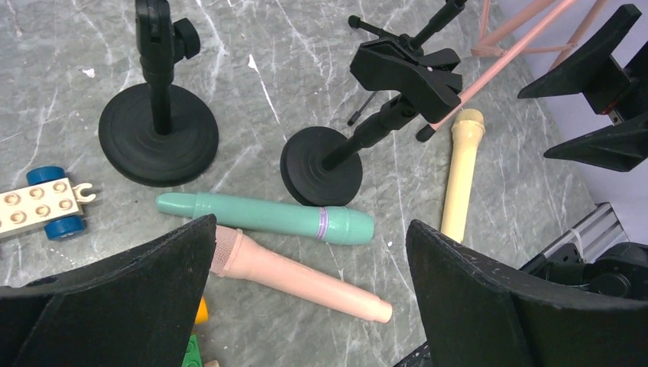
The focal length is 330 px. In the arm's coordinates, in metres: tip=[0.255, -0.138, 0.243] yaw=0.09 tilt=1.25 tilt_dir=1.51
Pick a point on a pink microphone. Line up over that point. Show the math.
Pink microphone: pixel (244, 261)
Going straight down, the gripper lands at: (234, 261)
Offset right in the picture ~ 0.010 m
Offset up in the picture ~ 0.000 m
Picture right, in the arm's axes = (cos(yaw), sin(yaw)) = (cos(0.09), sin(0.09)) = (0.996, 0.090)
Picture up, in the arm's axes = (-sin(yaw), cos(yaw)) = (-0.090, 0.996)
Move = offset right * picture right + offset up * picture up = 0.010 * (0.996, 0.090) + 0.000 * (-0.090, 0.996) = (0.010, 0.001) m
New position = tip + move = (0.255, -0.138) + (0.010, 0.001) = (0.265, -0.137) m
Length of the move = sqrt(0.010**2 + 0.001**2) = 0.010 m
Lined up to begin with (within 0.02 m)? 0.010 < 0.02, so yes
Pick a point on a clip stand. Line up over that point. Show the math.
Clip stand: pixel (158, 128)
Going straight down, the gripper lands at: (234, 261)
Offset right in the picture ~ -0.085 m
Offset up in the picture ~ 0.125 m
Picture right, in the arm's axes = (cos(yaw), sin(yaw)) = (cos(0.09), sin(0.09)) = (0.996, 0.090)
Picture up, in the arm's axes = (-sin(yaw), cos(yaw)) = (-0.090, 0.996)
Move = offset right * picture right + offset up * picture up = -0.085 * (0.996, 0.090) + 0.125 * (-0.090, 0.996) = (-0.096, 0.117) m
New position = tip + move = (0.255, -0.138) + (-0.096, 0.117) = (0.159, -0.021) m
Length of the move = sqrt((-0.096)**2 + 0.117**2) = 0.151 m
Lined up to begin with (within 0.02 m)? 0.151 >= 0.02, so no
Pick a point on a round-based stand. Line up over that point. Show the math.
Round-based stand: pixel (320, 187)
Going straight down, the gripper lands at: (234, 261)
Offset right in the picture ~ 0.099 m
Offset up in the picture ~ 0.095 m
Picture right, in the arm's axes = (cos(yaw), sin(yaw)) = (cos(0.09), sin(0.09)) = (0.996, 0.090)
Picture up, in the arm's axes = (-sin(yaw), cos(yaw)) = (-0.090, 0.996)
Move = offset right * picture right + offset up * picture up = 0.099 * (0.996, 0.090) + 0.095 * (-0.090, 0.996) = (0.090, 0.104) m
New position = tip + move = (0.255, -0.138) + (0.090, 0.104) = (0.345, -0.034) m
Length of the move = sqrt(0.090**2 + 0.104**2) = 0.138 m
Lined up to begin with (within 0.02 m)? 0.138 >= 0.02, so no
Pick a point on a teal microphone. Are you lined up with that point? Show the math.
Teal microphone: pixel (336, 225)
Going straight down, the gripper lands at: (234, 261)
Offset right in the picture ~ 0.109 m
Offset up in the picture ~ 0.046 m
Picture right, in the arm's axes = (cos(yaw), sin(yaw)) = (cos(0.09), sin(0.09)) = (0.996, 0.090)
Picture up, in the arm's axes = (-sin(yaw), cos(yaw)) = (-0.090, 0.996)
Move = offset right * picture right + offset up * picture up = 0.109 * (0.996, 0.090) + 0.046 * (-0.090, 0.996) = (0.104, 0.056) m
New position = tip + move = (0.255, -0.138) + (0.104, 0.056) = (0.359, -0.082) m
Length of the move = sqrt(0.104**2 + 0.056**2) = 0.118 m
Lined up (within 0.02 m)? 0.118 >= 0.02, so no
